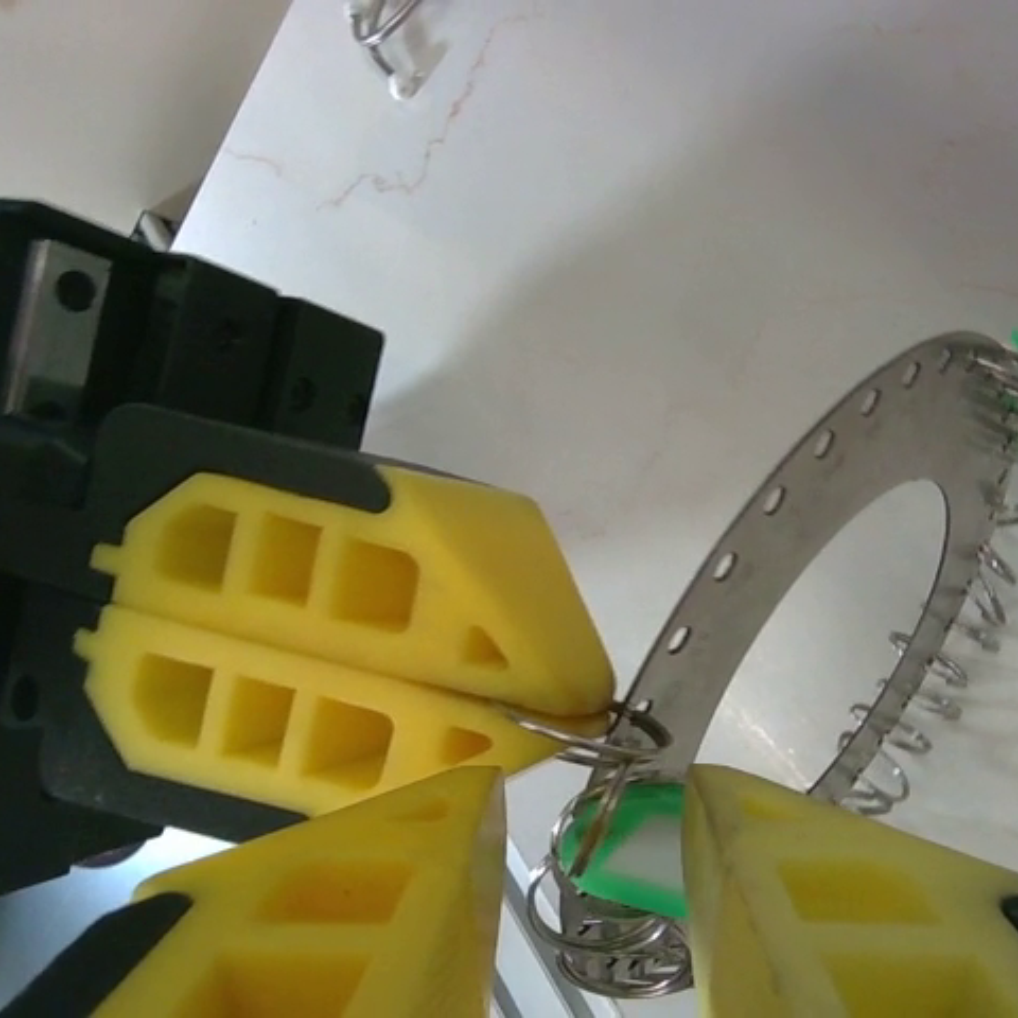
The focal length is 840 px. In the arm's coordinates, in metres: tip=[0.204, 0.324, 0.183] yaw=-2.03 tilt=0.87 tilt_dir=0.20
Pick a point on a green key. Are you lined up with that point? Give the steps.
Green key: pixel (630, 845)
Where the gripper would land, going straight down: (667, 790)
Offset right in the image ≈ -0.005 m
Offset up in the image ≈ -0.007 m
Image right, in the arm's axes = (cos(yaw), sin(yaw)) = (cos(-2.03), sin(-2.03)) = (-0.443, -0.896)
Image up, in the arm's axes = (-sin(yaw), cos(yaw)) = (0.896, -0.443)
Move = offset right × image right + offset up × image up = -0.005 × (-0.443, -0.896) + (-0.007) × (0.896, -0.443) = (-0.004, 0.008) m
Target = tip + move = (0.204, 0.324) + (-0.004, 0.008) = (0.200, 0.332) m
Distance to move = √((-0.004)² + 0.008²) = 0.009 m
Lined up (within 0.02 m)? 0.009 < 0.02, so yes
